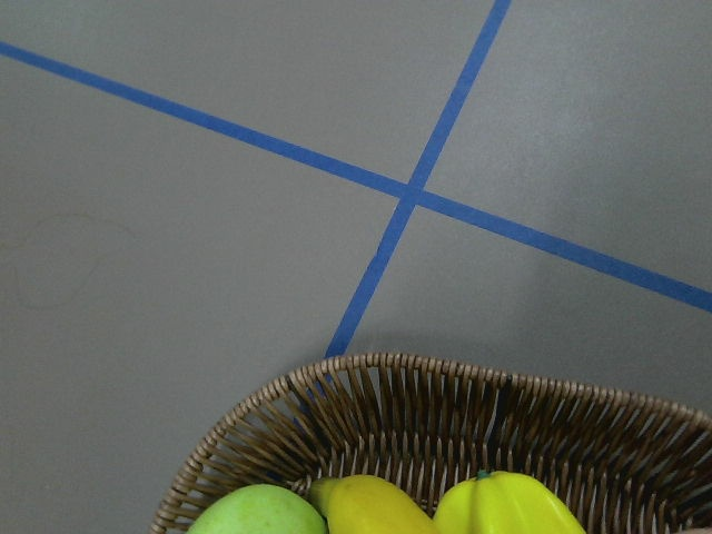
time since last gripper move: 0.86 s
**Question:** How much is the distance from the green fruit seen at (257,513) to the spot at (431,240) in centimeters?
**Answer:** 16.8 cm.

**Question:** Which of the spot at (431,240) and the green fruit seen at (257,513) is at the front, depth-wise?
**Answer:** The green fruit seen at (257,513).

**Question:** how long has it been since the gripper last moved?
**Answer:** it's been 0.86 s since the gripper last moved.

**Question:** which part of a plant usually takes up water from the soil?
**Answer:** the roots

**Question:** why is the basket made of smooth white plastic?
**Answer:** it isn't white plastic, the basket is brown and woven like wicker.

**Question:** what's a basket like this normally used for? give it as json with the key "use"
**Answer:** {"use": "holding or carrying things like fruit"}

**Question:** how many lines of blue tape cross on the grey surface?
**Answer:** two lines of blue tape cross there.

**Question:** Please tell me the depth of the spot at (644,436) as seen from the camera. Report lengths in centimeters.
**Answer:** 22.6 cm.

